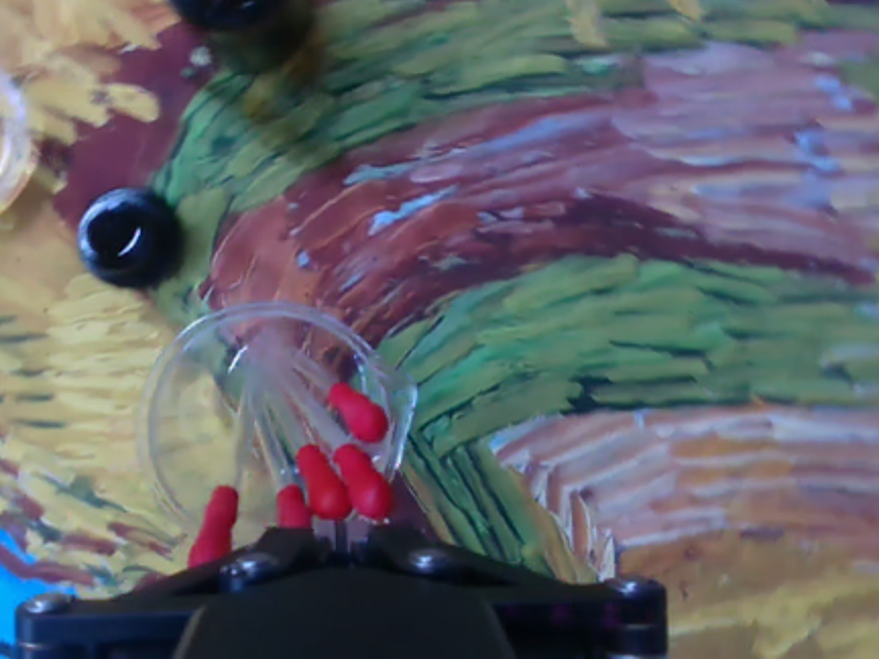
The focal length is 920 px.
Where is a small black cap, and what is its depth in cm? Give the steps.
Location: (129, 232)
Opposite edges: (78, 238), (182, 238)
Size in the image = 182 − 78 = 104 px
Physical size ≈ 4.3 cm
Distance from the camera = focal length × physical size ÷ size in the image = 920 × 4.3 ÷ 104 = 38.0 cm
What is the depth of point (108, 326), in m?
0.41
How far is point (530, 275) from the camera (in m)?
0.41
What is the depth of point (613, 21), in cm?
40.7
